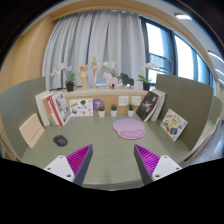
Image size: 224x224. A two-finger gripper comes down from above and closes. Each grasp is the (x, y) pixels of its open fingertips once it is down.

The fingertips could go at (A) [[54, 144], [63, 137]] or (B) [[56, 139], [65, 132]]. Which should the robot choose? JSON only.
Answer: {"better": "A", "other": "finger_hits_object"}

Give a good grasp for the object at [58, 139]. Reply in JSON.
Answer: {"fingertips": [[58, 147], [67, 139]]}

